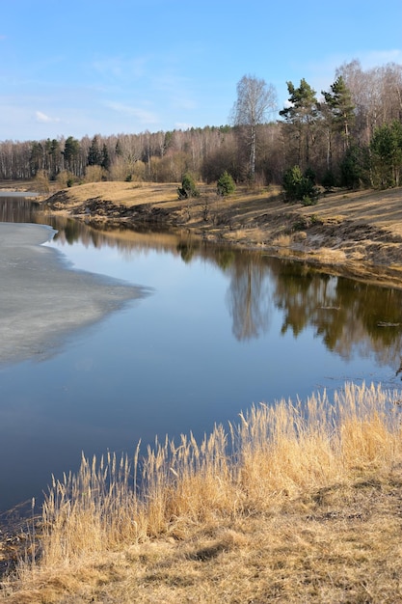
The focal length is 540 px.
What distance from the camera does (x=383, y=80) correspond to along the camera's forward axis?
53219 mm

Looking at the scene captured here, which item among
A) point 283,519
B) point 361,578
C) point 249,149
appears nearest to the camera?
point 361,578

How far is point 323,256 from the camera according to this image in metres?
31.9

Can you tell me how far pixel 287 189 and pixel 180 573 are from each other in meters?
39.7

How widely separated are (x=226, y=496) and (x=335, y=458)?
182 centimetres

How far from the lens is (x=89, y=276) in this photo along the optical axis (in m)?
23.9

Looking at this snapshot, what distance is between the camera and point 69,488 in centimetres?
741

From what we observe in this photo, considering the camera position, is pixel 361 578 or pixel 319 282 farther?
pixel 319 282

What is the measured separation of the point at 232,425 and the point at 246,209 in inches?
1494

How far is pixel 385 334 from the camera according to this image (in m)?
16.0

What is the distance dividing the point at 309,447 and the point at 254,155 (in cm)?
5139

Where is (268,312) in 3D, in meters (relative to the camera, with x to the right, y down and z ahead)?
(2.38, 0.36, 19.23)

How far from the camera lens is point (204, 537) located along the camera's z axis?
5785mm

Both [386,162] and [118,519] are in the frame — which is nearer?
[118,519]

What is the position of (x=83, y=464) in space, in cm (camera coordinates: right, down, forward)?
(-164, 226, 759)

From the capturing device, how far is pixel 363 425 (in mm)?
8227

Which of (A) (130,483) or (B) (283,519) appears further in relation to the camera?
(A) (130,483)

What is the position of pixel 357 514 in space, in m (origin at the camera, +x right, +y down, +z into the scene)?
(1.68, 2.29, 5.87)

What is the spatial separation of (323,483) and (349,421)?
153 centimetres

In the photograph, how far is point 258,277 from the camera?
26.0 metres

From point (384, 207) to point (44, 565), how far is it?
3318 cm

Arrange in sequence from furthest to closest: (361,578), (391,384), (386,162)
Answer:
(386,162)
(391,384)
(361,578)

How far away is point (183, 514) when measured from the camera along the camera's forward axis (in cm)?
649
